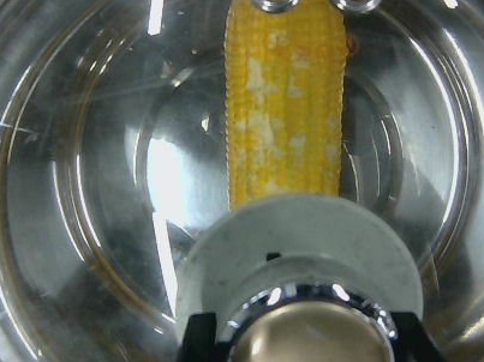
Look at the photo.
Compared with the fingertips, the corn sits off to the side by 0.2 centimetres to the left.
The gripper's vertical error to the corn, expressed in its own frame, is 8.4 centimetres up.
The along-axis distance from the fingertips to the corn works out to 6.3 centimetres.
